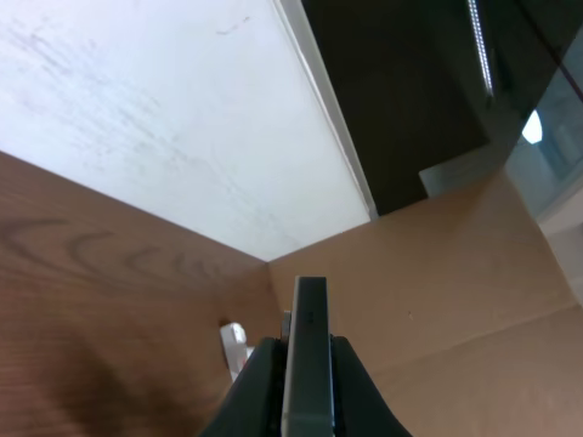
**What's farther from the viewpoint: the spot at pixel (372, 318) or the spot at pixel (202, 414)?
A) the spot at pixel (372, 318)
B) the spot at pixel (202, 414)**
A) the spot at pixel (372, 318)

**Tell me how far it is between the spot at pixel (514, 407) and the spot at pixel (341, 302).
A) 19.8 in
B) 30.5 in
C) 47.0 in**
A) 19.8 in

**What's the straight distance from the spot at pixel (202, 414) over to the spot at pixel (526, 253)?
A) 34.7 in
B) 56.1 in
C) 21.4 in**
A) 34.7 in

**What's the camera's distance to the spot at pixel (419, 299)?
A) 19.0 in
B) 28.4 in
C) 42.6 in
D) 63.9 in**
C) 42.6 in

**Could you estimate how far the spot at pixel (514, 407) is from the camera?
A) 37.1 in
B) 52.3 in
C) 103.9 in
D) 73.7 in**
A) 37.1 in

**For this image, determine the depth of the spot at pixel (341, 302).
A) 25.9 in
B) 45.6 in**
B) 45.6 in

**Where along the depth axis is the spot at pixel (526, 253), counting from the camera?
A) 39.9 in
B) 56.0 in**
A) 39.9 in

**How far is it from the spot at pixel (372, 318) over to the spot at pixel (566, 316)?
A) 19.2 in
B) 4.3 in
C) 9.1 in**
A) 19.2 in

